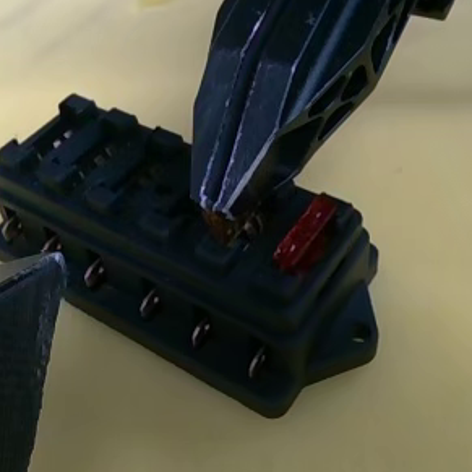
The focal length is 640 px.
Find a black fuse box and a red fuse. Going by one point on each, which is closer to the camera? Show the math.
Black fuse box: at (93, 190), depth ≈ 14.8 cm
Red fuse: at (302, 247), depth ≈ 12.7 cm
Comparison: 12.7 < 14.8
Closer: red fuse
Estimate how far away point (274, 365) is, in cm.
13.5
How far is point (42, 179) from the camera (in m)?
0.154
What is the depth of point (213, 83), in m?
0.118
